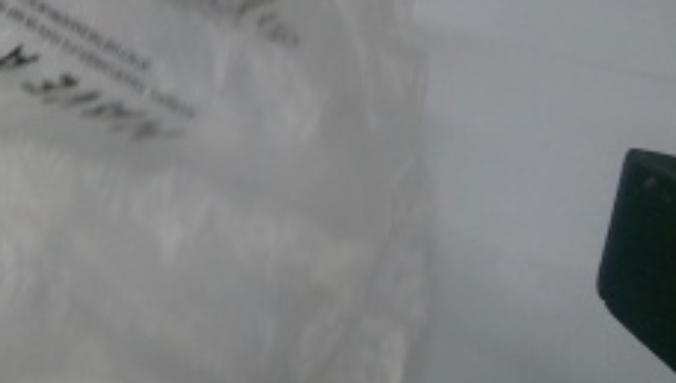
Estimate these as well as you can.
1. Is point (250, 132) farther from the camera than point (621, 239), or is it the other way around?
Point (250, 132).
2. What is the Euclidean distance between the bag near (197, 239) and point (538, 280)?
8.3 cm.
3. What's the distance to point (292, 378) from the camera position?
13.9 cm.
